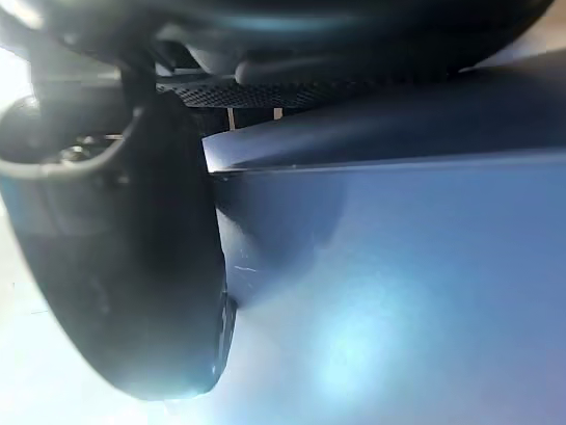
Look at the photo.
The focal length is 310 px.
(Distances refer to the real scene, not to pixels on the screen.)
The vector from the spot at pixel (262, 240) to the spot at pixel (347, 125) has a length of 32 mm.
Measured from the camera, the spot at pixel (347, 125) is 69 mm away.
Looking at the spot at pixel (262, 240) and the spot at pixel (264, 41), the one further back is the spot at pixel (262, 240).
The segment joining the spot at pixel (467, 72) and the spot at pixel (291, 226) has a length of 53 mm.
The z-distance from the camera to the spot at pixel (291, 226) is 65 mm.
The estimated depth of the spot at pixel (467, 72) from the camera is 69 mm.
